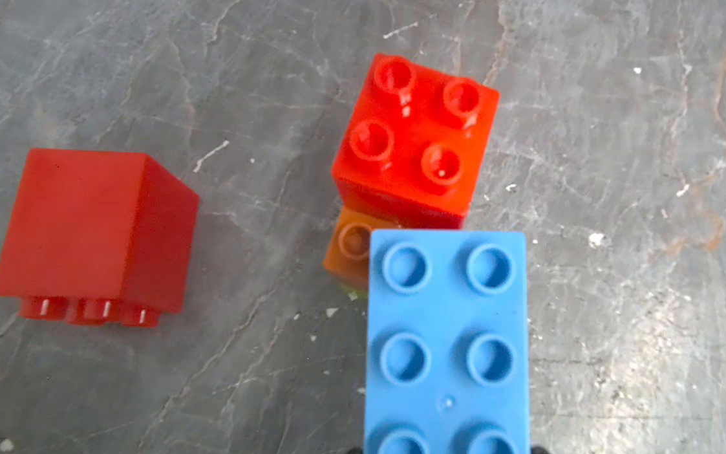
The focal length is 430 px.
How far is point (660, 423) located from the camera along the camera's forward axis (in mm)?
125

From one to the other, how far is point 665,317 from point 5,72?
25.1 cm

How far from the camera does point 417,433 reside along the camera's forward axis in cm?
7.6

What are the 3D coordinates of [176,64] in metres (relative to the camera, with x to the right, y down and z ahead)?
(-0.067, -0.057, 0.182)

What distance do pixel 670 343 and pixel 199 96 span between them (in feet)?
0.62

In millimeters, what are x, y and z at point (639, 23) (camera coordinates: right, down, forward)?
(115, -80, 165)

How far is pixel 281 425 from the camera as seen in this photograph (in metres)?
0.14

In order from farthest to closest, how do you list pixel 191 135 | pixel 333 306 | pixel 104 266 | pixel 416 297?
pixel 191 135 > pixel 333 306 > pixel 104 266 > pixel 416 297

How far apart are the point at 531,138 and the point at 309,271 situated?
0.09m

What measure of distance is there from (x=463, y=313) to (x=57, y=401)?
13.6cm

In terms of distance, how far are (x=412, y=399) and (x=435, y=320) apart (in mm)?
14

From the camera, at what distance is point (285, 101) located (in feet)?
0.57

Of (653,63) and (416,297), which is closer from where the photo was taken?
(416,297)

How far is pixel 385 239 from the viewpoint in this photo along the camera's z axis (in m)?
0.09

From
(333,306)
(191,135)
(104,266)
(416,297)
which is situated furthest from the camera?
(191,135)

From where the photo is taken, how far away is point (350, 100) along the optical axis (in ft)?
0.56

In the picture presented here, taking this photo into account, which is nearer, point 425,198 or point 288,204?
point 425,198

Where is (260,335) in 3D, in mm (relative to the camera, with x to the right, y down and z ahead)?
(-32, 33, 150)

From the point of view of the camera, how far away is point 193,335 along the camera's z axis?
0.15m

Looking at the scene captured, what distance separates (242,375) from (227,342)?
0.036ft

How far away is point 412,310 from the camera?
0.08 meters

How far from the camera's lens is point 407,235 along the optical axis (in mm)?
86
